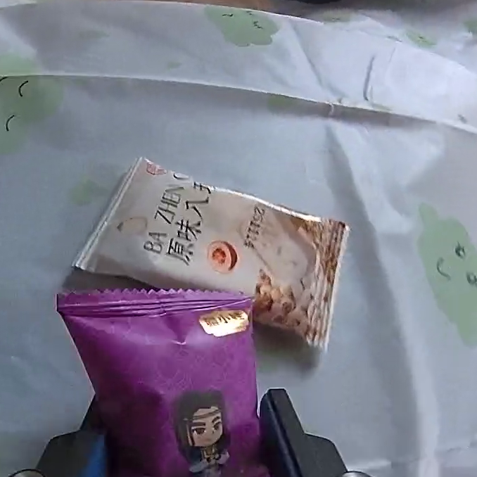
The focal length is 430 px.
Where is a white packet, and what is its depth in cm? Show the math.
Position in the image: (170, 229)
Edge pixels: (106, 211), (335, 286)
Size in pixels = √((335 - 106)² + (286 - 211)²) = 241 px
True size ≈ 8.5 cm
Distance = focal length · true size / size in pixels = 430 · 8.5 / 241 = 15.2 cm
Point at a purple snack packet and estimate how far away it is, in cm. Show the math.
Position in the image: (166, 359)
Edge pixels: (93, 409), (256, 394)
Size in pixels = √((256 - 93)² + (409 - 394)²) = 164 px
True size ≈ 3.9 cm
Distance = focal length · true size / size in pixels = 430 · 3.9 / 164 = 10.2 cm
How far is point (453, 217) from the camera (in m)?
0.182
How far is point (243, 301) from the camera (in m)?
0.109
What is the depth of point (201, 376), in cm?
9.7
